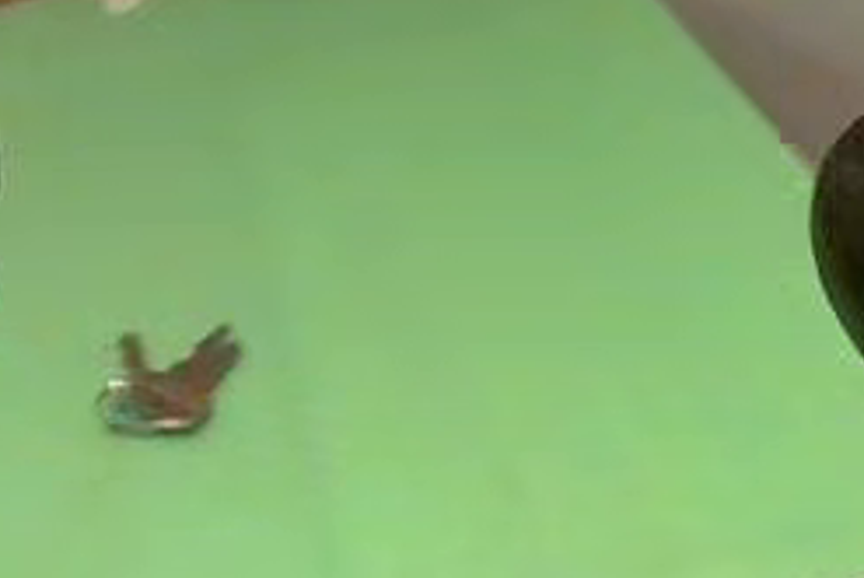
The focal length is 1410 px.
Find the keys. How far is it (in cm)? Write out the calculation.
Pixel: (159, 387)
Opposite edges: (97, 389), (227, 379)
Size in pixels = sqrt((227 - 97)^2 + (389 - 379)^2) = 130 px
Real size: about 4.0 cm
Distance from the camera = focal length * real size / size in pixels = 1410 * 4.0 / 130 = 43.4 cm
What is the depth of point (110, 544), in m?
0.379
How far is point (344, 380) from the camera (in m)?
0.421
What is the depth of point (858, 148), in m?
0.096
